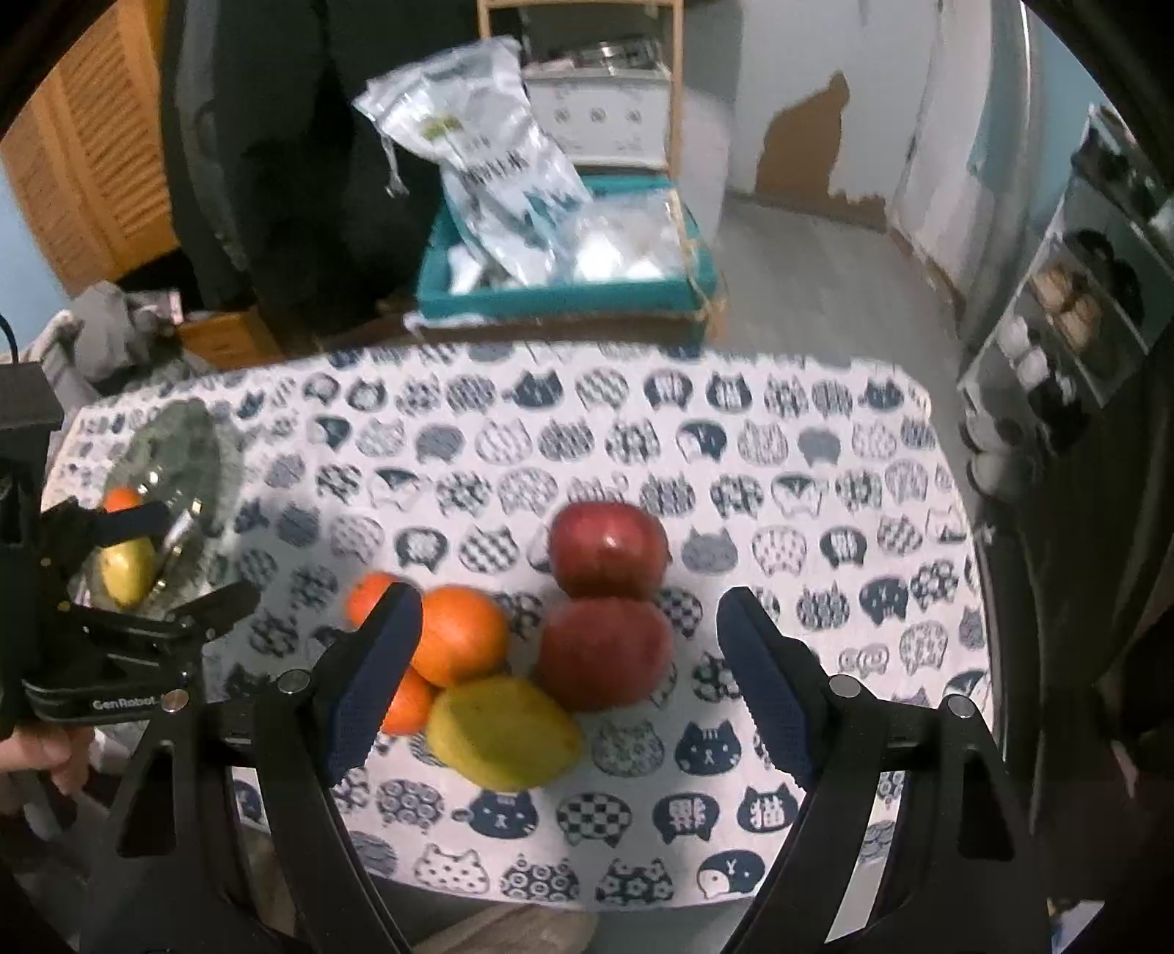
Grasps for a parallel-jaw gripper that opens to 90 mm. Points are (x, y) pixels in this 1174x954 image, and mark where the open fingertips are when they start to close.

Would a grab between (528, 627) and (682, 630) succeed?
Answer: Yes

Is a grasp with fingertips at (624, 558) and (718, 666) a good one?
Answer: No

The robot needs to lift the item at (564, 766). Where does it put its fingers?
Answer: [[493, 662], [578, 784]]

